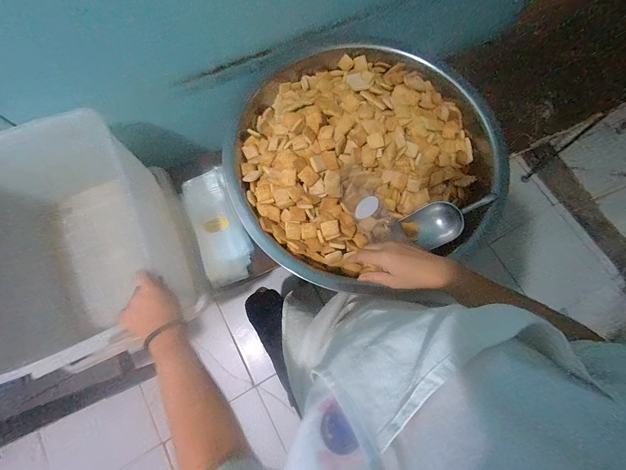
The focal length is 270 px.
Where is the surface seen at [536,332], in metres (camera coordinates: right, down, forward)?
(0.187, 0.082, 0.225)

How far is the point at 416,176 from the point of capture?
0.626 meters

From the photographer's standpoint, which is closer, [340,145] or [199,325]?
[340,145]

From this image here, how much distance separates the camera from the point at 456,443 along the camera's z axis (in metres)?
0.197

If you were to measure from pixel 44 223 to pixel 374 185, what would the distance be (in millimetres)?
778

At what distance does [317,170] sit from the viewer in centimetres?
56.1

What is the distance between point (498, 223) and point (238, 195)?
550mm

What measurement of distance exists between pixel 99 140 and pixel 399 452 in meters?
0.857

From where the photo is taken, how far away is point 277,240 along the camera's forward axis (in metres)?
0.571

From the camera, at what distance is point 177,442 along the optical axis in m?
0.338

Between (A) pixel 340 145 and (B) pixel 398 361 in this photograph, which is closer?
(B) pixel 398 361

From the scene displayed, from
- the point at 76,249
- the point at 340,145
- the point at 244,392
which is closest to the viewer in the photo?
the point at 340,145

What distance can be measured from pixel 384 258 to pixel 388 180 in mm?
287

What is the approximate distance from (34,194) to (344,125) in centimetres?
72.0

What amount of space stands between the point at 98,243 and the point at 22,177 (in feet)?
0.656

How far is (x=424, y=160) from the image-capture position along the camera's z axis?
0.623 meters

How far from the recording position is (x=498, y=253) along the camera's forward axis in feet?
1.848

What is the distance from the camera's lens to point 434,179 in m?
0.634

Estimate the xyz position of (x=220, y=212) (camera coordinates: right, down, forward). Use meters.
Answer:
(-0.252, -0.062, 0.730)

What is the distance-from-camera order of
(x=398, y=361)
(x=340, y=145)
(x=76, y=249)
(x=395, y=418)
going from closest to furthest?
(x=395, y=418) → (x=398, y=361) → (x=340, y=145) → (x=76, y=249)

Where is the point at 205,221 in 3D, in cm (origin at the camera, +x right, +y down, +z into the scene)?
(-29.1, -3.8, 72.5)

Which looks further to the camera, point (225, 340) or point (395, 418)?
point (225, 340)

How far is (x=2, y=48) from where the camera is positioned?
0.593 metres
